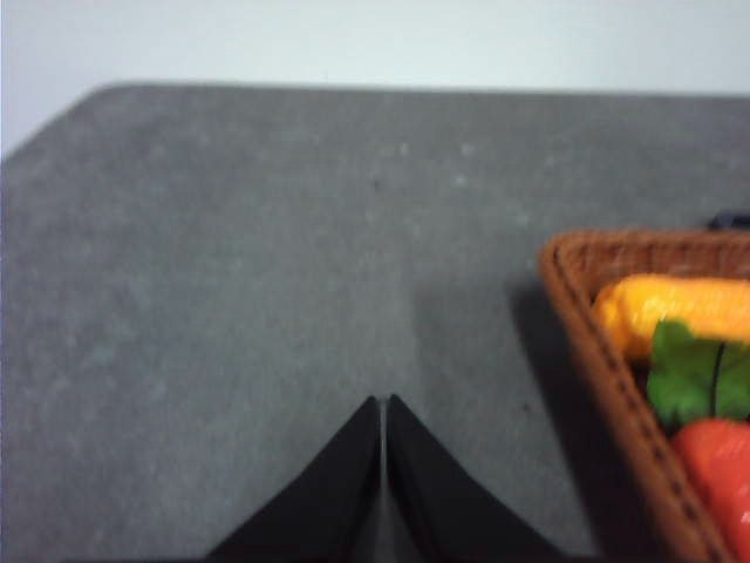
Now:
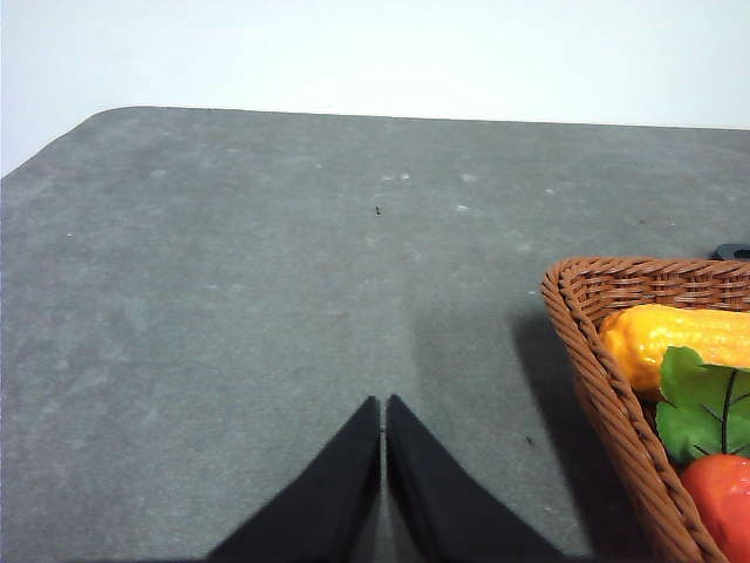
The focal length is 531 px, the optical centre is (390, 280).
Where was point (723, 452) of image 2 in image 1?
[712, 415]
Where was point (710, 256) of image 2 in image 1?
[708, 224]
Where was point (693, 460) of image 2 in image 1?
[682, 424]
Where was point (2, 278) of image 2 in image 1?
[7, 257]
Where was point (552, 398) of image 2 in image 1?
[548, 367]
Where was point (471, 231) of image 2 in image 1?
[470, 204]
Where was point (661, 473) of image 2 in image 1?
[651, 438]
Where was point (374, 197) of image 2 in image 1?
[373, 171]
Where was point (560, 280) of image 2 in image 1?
[557, 253]
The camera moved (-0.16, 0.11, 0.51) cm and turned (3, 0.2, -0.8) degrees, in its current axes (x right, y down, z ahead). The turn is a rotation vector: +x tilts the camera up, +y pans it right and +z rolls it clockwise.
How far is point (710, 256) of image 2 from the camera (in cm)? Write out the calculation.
In image 1: (708, 224)
Lens distortion: small
Without the rotation = (708, 224) rotated by (-3, -0.2, 0.8) degrees = (705, 256)
Disparity in x = 705 − 710 = -5 px, too small to triangulate
Estimated depth ≈ 43.9 cm
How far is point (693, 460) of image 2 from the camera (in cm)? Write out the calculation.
In image 1: (682, 424)
Lens distortion: small
Without the rotation = (682, 424) rotated by (-3, -0.2, 0.8) degrees = (682, 458)
Disparity in x = 682 − 693 = -11 px
Pixels from centre = 682 − 390 = 292 px
Depth = (focal length × move right − pixels from centre × move ahead) / disparity = (531 × (-0.16) − 292 × 0.51) / (-11) = (-84.96 − 148.92) / (-11) = -233.88 / (-11) = 21.3 cm
